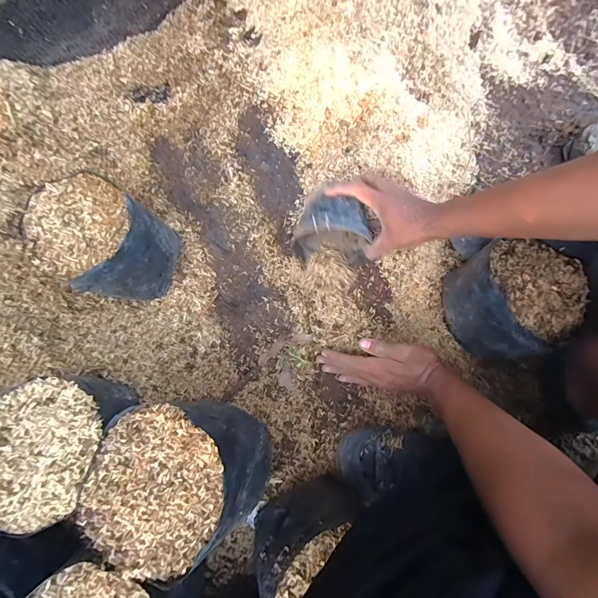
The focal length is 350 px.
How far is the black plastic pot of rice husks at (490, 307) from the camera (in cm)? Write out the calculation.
Opposite edges: (442, 299), (597, 299)
Physical span ~ 21.6 cm
Apparent span = 597 - 442 = 155 px
Distance from the camera = focal length * physical span / apparent span = 350 * 21.6 / 155 = 48.8 cm
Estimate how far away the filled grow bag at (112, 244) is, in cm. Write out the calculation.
Opposite edges: (30, 198), (169, 289)
Physical span ~ 25.5 cm
Apparent span = sqrt((169 - 30)**2 + (289 - 198)**2) = 166 px
Distance from the camera = focal length * physical span / apparent span = 350 * 25.5 / 166 = 53.8 cm
